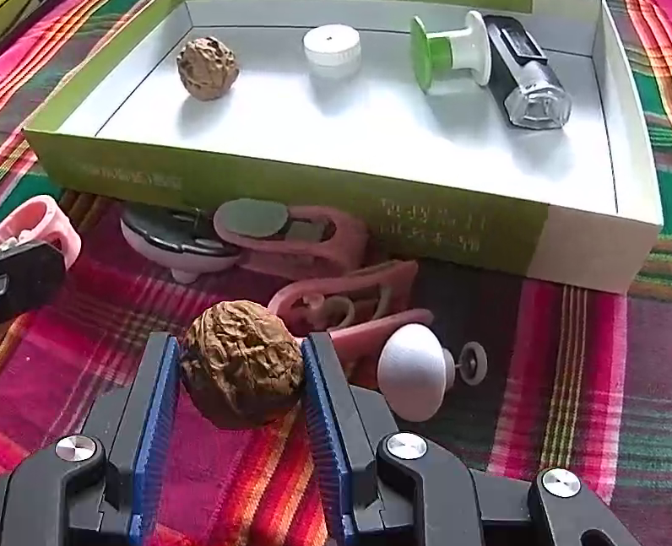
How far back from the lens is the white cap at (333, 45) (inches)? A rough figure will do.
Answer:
9in
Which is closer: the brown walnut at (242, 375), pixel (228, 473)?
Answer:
the brown walnut at (242, 375)
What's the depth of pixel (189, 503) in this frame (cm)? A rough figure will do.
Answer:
13cm
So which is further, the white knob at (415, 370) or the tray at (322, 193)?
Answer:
the tray
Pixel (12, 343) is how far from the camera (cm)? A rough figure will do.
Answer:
17cm
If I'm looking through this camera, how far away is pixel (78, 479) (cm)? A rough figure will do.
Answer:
7cm
